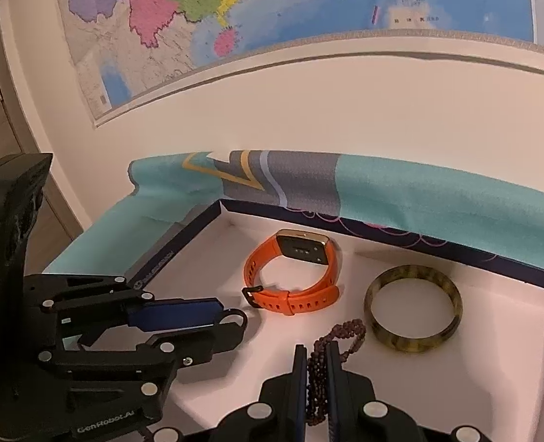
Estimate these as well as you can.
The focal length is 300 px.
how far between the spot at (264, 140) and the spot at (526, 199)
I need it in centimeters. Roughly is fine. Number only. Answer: 26
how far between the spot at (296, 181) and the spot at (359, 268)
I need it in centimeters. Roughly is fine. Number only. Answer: 13
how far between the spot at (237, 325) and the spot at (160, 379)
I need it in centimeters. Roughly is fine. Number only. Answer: 6
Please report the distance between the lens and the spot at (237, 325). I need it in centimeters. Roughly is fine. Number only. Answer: 16
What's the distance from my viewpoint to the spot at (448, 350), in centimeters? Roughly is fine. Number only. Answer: 13
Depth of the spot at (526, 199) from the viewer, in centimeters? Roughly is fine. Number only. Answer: 16
